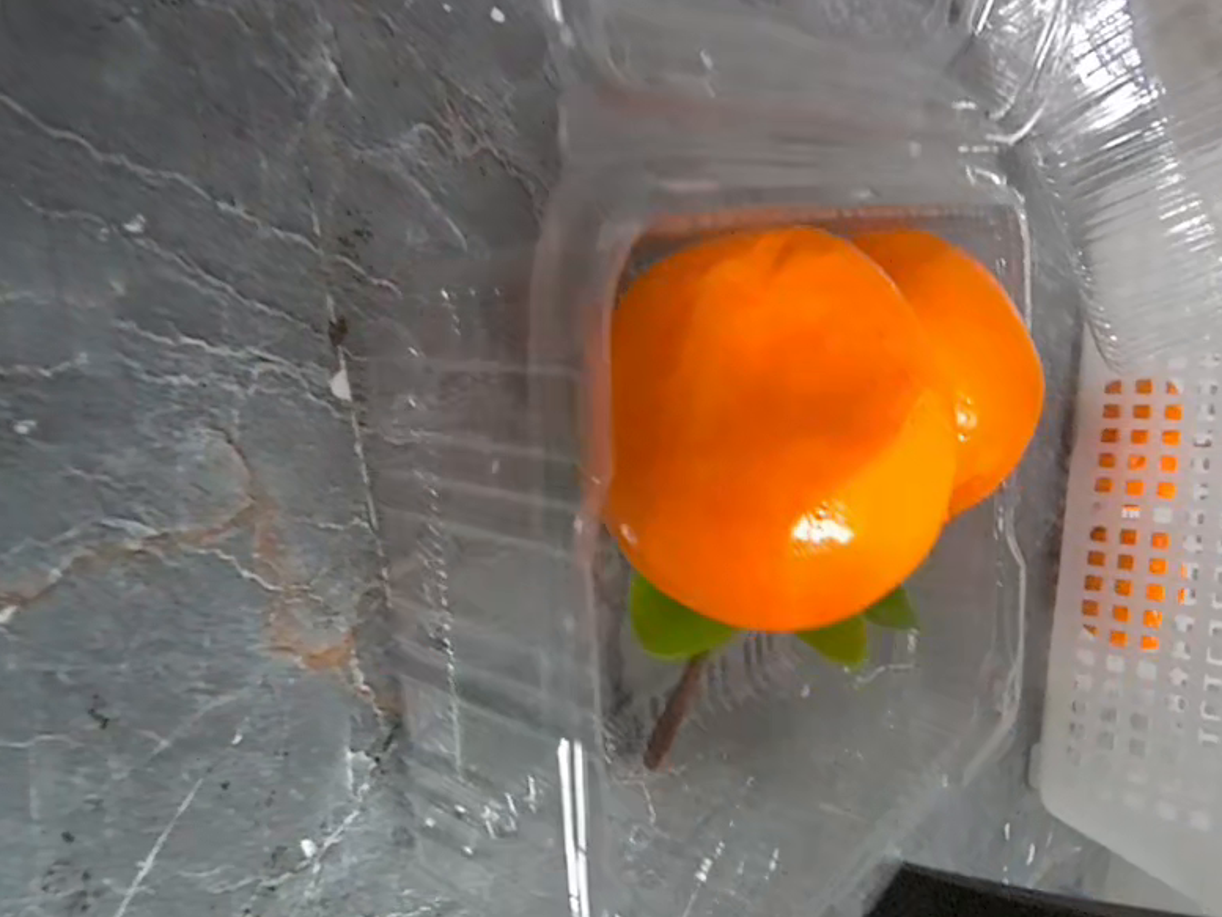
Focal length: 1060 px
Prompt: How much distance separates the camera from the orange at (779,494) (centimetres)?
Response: ~16.3 cm.

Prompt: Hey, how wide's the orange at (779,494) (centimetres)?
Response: ~5.5 cm.

